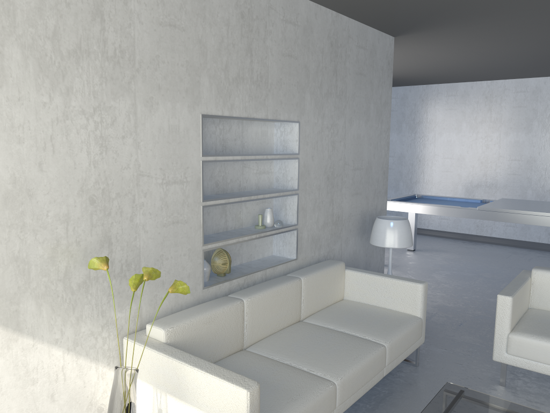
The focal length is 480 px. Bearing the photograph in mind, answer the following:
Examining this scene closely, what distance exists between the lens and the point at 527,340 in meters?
2.90

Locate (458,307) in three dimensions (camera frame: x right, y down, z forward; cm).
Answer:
(175, 96, 452)

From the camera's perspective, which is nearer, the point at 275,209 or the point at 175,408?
the point at 175,408

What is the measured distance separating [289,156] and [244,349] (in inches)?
51.5

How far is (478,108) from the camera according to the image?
7370 mm

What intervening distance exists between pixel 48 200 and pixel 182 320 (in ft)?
2.75

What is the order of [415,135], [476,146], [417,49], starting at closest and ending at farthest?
[417,49]
[476,146]
[415,135]

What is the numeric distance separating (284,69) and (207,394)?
2078mm

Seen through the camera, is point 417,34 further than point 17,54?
Yes

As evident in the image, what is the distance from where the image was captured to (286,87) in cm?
317

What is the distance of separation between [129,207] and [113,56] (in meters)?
0.70

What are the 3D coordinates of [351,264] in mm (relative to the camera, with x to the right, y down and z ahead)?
(657, 499, 4117)

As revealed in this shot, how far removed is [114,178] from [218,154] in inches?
36.8

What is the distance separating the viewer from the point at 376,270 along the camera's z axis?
4535 millimetres

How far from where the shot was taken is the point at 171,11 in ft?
7.79

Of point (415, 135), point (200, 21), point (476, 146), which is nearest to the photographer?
point (200, 21)

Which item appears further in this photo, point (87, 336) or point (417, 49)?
point (417, 49)

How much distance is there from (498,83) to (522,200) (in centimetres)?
219

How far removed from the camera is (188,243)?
261 centimetres

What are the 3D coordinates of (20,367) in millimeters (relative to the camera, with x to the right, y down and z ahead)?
(-1039, 656, 1941)

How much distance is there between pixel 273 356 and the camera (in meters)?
2.60

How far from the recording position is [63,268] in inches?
80.7

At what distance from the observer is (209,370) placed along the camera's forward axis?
77.3 inches
